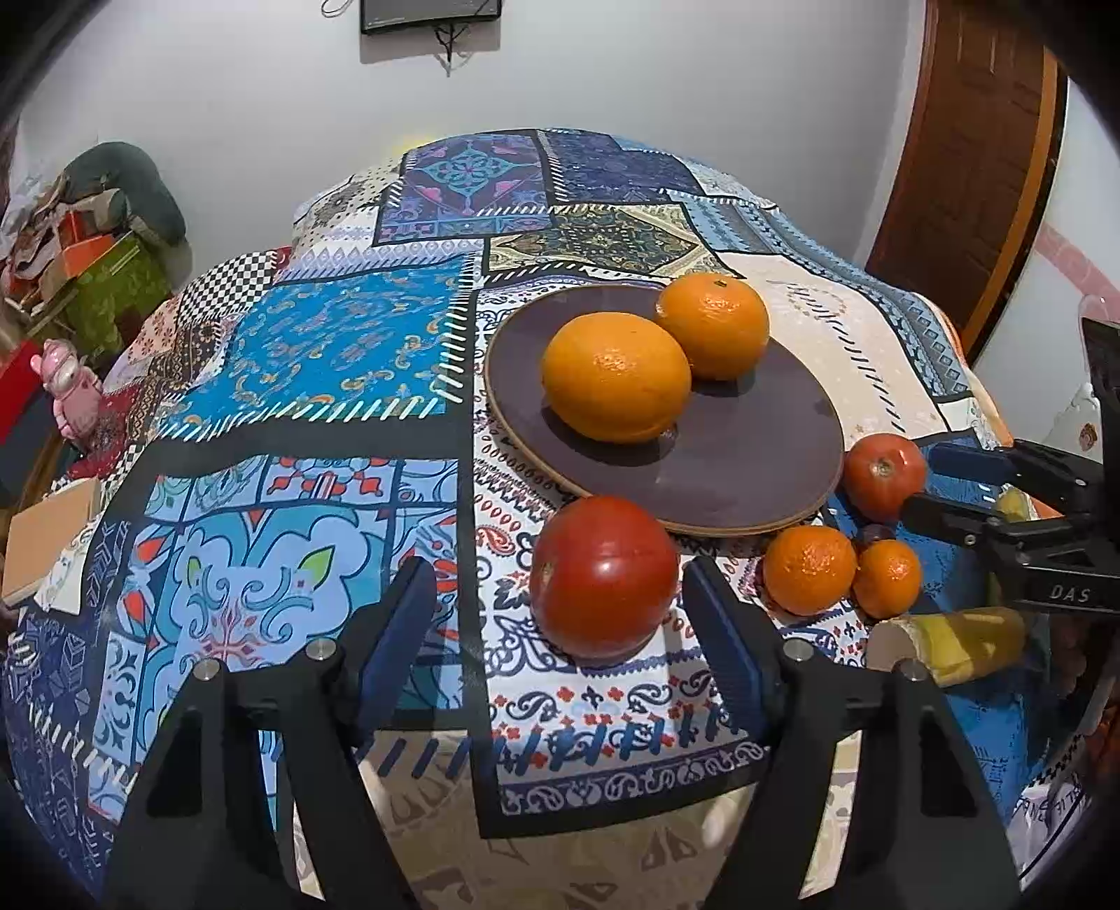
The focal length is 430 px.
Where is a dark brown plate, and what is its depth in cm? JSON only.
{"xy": [757, 456], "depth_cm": 19.8}
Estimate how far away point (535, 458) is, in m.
0.16
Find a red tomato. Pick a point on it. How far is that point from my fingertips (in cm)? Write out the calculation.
Where the fingertips would meet: pixel (562, 564), depth ≈ 13.1 cm
Red tomato: pixel (603, 578), depth ≈ 11.1 cm
Forward = object depth - fingertip depth = 11.1 - 13.1 = -2.0 cm
Right of the fingertips ≈ 1.1 cm
Down from the fingertips ≈ -0.1 cm
Total distance = sqrt(forward^2 + right^2 + down^2) = sqrt((-2.0)^2 + 1.1^2 + (-0.1)^2) = 2.3 cm
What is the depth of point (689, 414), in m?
0.22
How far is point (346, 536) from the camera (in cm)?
15.1
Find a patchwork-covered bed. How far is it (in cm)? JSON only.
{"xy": [337, 351], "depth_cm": 23.5}
